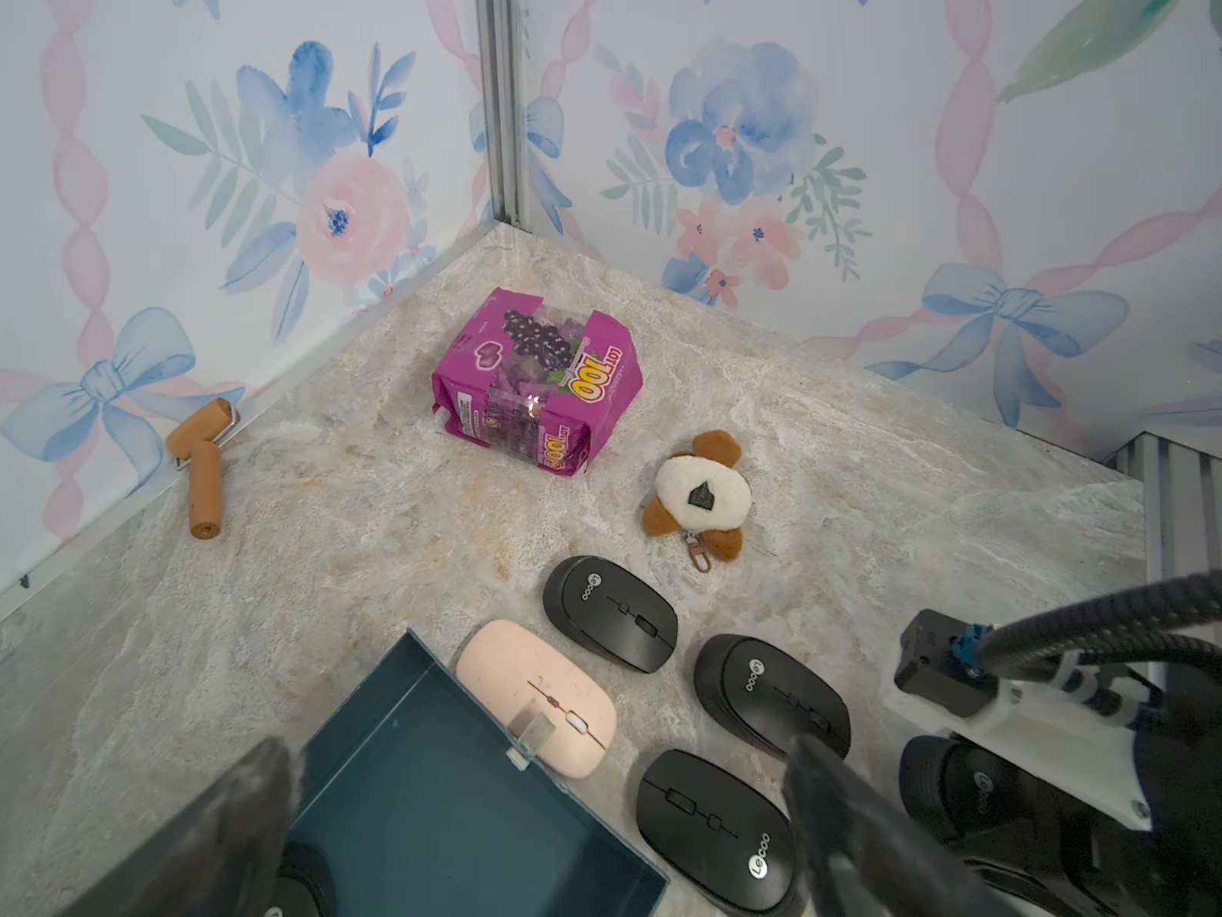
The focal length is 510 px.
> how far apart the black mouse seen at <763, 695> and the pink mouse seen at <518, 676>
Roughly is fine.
6 in.
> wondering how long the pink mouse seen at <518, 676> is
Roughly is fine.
4 in.
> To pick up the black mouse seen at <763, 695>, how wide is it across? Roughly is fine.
2 in.
